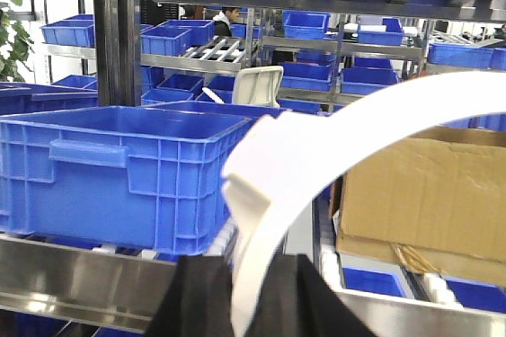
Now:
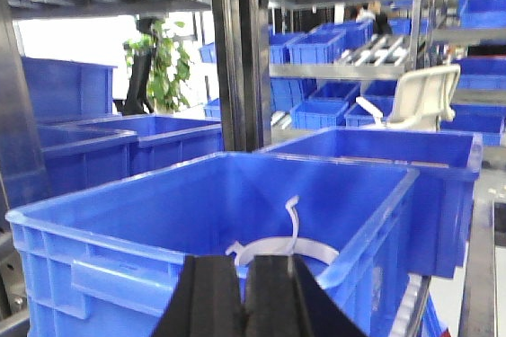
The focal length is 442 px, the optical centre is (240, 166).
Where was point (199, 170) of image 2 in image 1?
[96, 115]
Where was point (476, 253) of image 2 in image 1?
hidden
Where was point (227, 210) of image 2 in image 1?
hidden
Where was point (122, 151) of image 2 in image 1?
[19, 101]
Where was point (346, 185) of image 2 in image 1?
[204, 130]
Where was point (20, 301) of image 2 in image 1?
out of view
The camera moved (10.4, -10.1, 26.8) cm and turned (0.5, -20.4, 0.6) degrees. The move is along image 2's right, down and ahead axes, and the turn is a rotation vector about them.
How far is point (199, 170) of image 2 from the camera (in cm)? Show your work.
Same point in image 1: (96, 115)
Lens distortion: small
Corrected for the turn = (96, 115) rotated by (-0.5, 20.4, -0.6) degrees = (258, 122)
Parallax in x = 258 − 199 = 59 px
Pixels from centre = 258 − 240 = 18 px
Depth = (focal length × move right − pixels from centre × move ahead) ÷ parallax = (442 × 10.4 − 18 × 26.8) ÷ 59 = (4596.8 − 482.4) ÷ 59 = 4114.4 ÷ 59 = 69.7 cm
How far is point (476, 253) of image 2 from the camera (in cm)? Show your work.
Same point in image 1: hidden, so can't triangulate
Depth ≈ 72.6 cm
